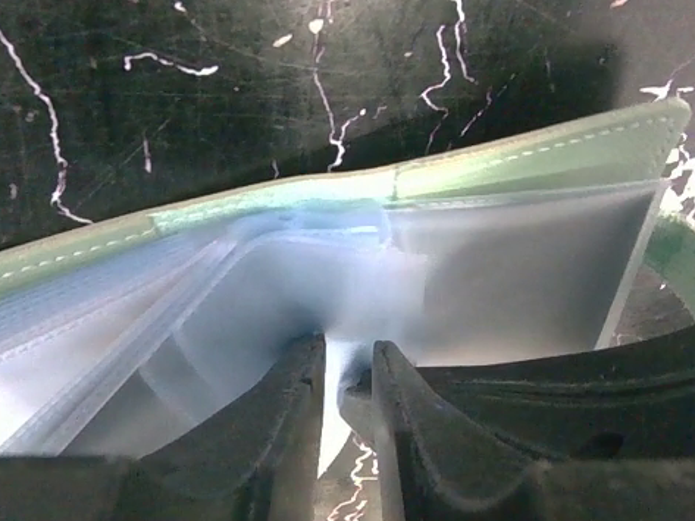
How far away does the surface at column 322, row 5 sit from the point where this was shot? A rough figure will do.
0.09 metres
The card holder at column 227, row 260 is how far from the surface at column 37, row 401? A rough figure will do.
0.05 metres
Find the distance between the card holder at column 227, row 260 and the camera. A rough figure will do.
0.12 metres
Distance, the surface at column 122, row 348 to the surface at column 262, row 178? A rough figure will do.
0.05 metres
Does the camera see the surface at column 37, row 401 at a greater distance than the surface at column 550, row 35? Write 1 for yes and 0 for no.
1
